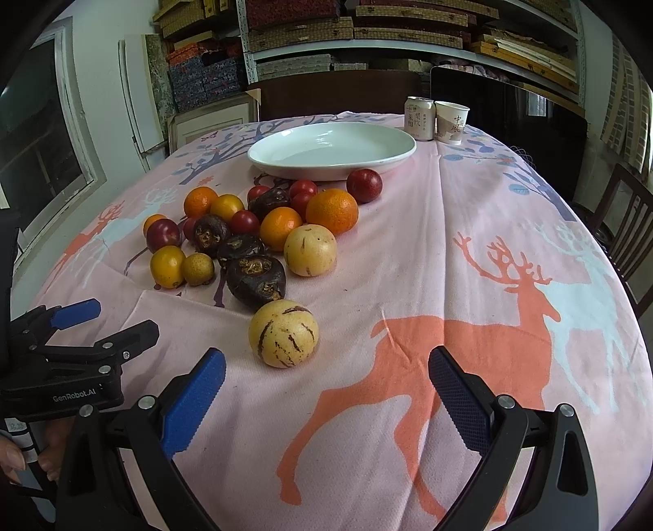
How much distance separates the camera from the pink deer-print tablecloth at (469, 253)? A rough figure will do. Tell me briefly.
Depth: 20 cm.
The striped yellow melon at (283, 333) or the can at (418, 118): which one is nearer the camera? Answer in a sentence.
It's the striped yellow melon.
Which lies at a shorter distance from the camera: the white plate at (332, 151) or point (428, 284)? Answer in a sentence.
Point (428, 284) is closer.
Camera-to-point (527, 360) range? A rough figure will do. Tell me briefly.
Somewhere near 12 cm.
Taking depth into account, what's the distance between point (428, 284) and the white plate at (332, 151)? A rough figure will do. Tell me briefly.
roughly 30 cm
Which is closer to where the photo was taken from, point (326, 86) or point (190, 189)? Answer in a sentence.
Point (190, 189) is nearer.
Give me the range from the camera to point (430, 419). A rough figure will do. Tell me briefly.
Roughly 11 cm from the viewpoint.
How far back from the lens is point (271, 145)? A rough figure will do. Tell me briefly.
About 38 cm from the camera.
